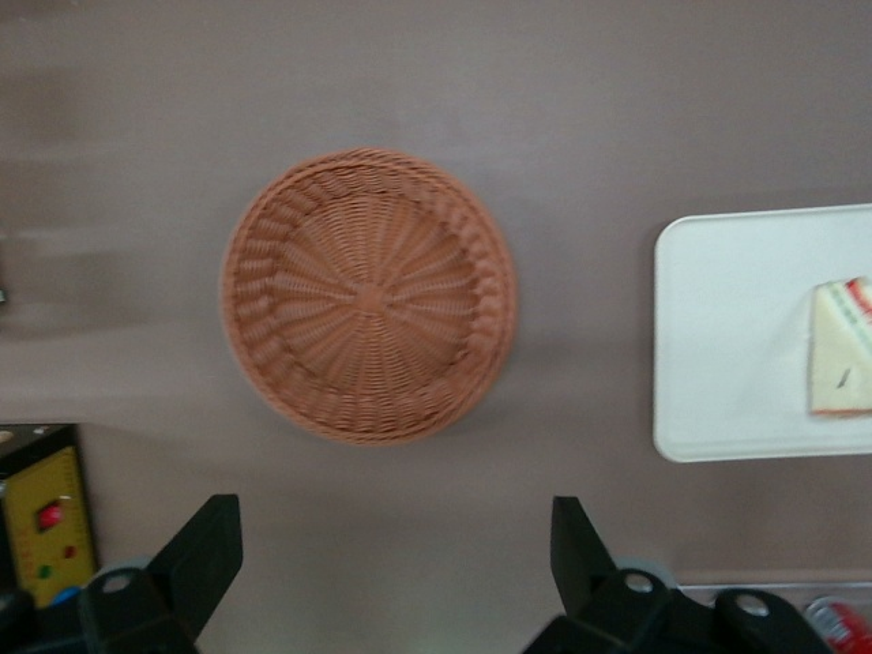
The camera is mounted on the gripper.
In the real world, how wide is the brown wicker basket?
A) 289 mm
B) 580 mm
A

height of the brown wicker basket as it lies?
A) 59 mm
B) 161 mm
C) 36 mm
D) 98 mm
A

